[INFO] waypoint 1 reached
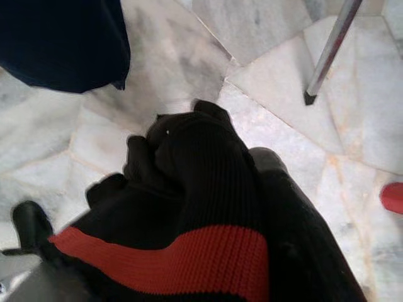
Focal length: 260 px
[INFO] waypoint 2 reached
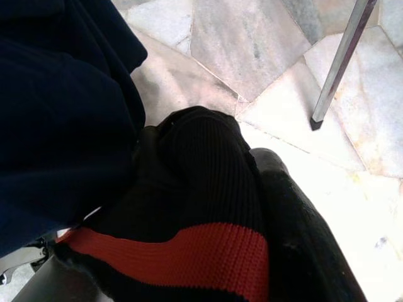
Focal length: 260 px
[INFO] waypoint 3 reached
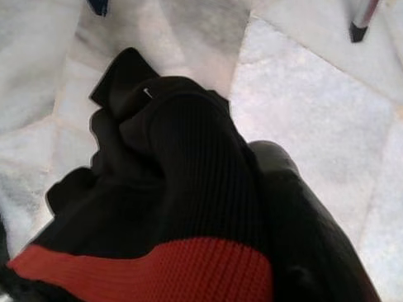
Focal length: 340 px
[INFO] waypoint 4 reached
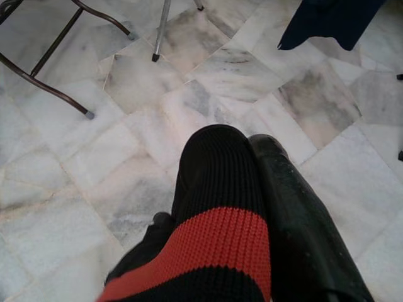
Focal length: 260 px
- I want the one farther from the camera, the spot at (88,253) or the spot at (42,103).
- the spot at (42,103)
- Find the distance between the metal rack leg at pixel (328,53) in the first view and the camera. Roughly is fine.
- roughly 54 centimeters
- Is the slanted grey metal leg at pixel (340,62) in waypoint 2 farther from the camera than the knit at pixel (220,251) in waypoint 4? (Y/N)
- Y
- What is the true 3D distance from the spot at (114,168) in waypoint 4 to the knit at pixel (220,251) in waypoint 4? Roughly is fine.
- roughly 85 centimeters
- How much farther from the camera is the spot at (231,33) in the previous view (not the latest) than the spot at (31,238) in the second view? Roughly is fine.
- 53 centimeters
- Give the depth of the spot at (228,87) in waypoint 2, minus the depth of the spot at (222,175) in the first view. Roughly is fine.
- 59 centimeters
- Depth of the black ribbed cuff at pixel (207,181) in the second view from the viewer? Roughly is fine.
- roughly 6 centimeters
